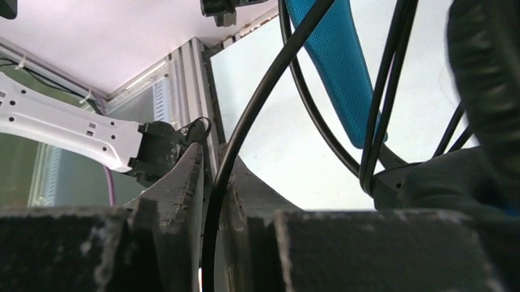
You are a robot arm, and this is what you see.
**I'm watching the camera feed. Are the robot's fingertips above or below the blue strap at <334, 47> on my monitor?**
Below

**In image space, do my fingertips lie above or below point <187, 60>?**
Below

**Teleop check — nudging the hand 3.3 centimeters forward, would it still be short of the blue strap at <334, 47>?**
Yes

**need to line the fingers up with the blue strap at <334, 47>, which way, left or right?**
Right

